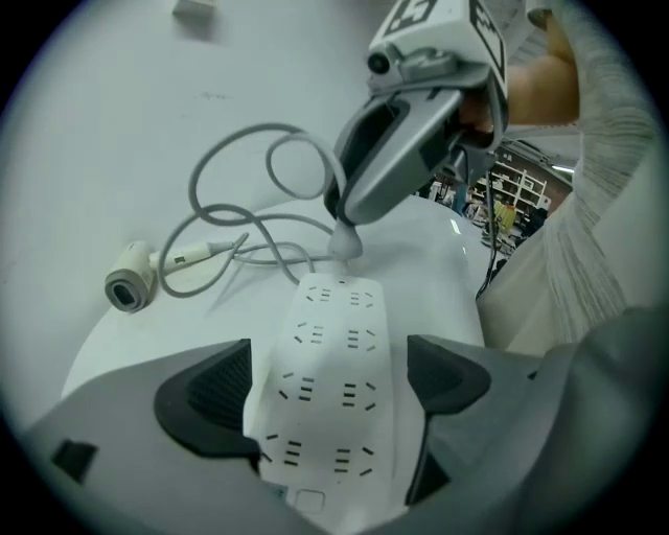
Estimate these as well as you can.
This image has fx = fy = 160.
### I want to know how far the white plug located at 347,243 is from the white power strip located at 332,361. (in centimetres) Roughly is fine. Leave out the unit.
9

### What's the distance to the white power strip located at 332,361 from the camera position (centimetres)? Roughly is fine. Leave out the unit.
10

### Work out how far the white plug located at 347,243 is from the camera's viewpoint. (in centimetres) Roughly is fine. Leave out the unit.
12

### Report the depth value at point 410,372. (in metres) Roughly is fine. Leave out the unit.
0.06

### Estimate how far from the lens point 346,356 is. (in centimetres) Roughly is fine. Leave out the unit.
10

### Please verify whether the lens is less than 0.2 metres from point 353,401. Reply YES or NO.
YES

